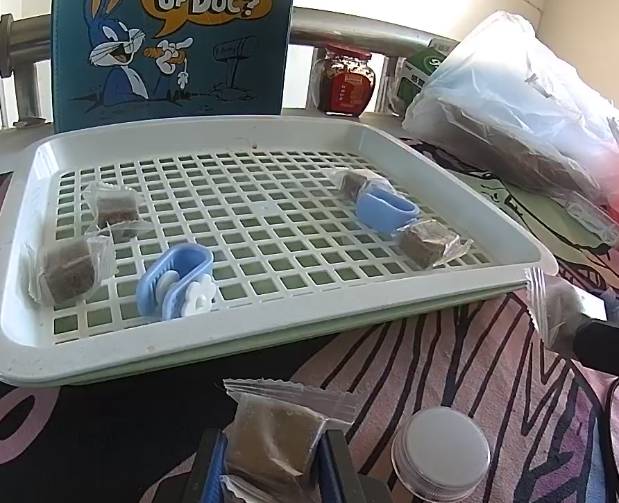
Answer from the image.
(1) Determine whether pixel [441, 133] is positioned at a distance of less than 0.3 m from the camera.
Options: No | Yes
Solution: No
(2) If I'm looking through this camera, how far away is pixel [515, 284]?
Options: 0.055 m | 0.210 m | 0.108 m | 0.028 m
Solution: 0.210 m
